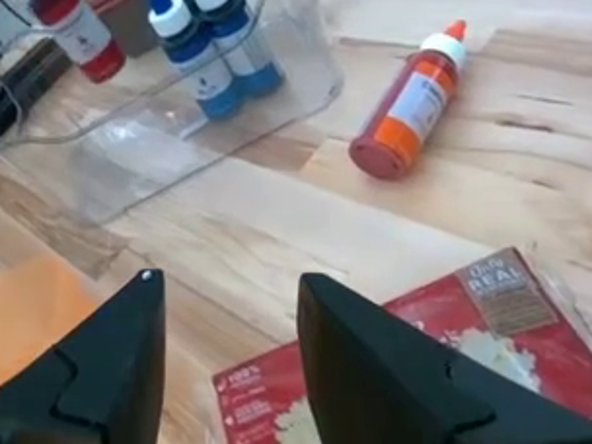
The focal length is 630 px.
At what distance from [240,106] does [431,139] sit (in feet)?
0.513

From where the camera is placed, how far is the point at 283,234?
1.319 feet

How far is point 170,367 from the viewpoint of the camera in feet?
1.214

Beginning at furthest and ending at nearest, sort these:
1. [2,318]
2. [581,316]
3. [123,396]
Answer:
1. [2,318]
2. [581,316]
3. [123,396]

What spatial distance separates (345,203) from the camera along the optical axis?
0.399 metres

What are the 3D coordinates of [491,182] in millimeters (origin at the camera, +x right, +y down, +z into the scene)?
(103, -22, 370)

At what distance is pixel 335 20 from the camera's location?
1.721ft

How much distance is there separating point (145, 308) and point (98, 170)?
46.6 cm

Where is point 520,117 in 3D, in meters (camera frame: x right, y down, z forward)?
(0.125, -0.060, 0.390)

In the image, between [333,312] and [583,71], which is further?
[583,71]

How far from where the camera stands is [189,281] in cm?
40.6

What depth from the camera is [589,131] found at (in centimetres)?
36.7

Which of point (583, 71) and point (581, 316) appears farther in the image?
point (583, 71)

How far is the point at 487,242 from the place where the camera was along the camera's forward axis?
348mm

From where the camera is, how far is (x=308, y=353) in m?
0.101

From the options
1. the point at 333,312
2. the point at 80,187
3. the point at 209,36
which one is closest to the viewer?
the point at 333,312

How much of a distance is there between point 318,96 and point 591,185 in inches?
7.66

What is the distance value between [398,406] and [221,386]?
0.269m

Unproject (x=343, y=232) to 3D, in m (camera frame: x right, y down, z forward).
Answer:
(0.026, 0.006, 0.386)

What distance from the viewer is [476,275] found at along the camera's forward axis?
319 millimetres

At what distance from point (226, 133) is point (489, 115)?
186mm

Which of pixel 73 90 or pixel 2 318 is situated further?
pixel 73 90

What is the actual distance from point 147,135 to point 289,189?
0.167 metres
